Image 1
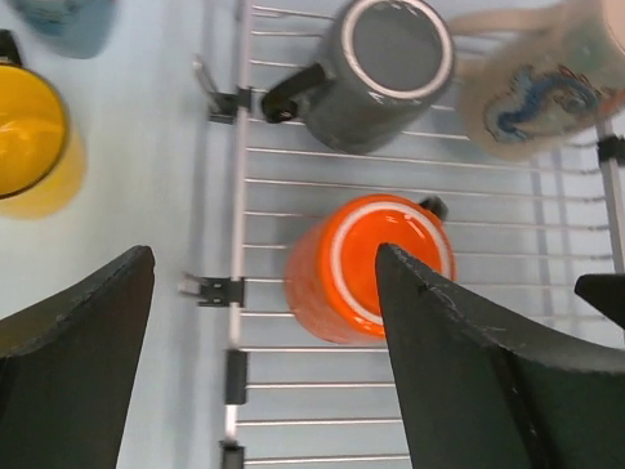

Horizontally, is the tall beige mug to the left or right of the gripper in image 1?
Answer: right
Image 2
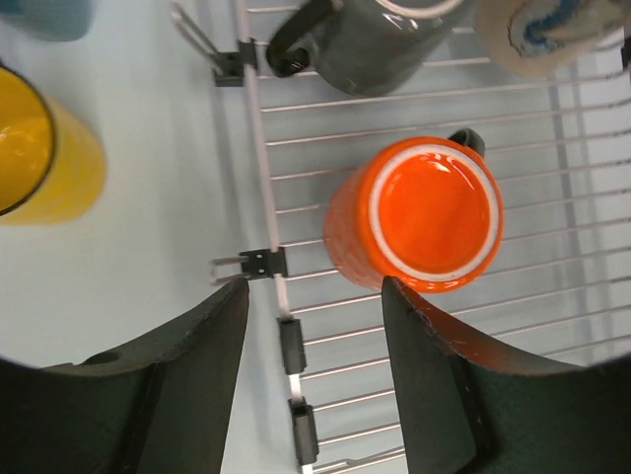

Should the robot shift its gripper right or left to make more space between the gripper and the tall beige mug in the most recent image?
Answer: left
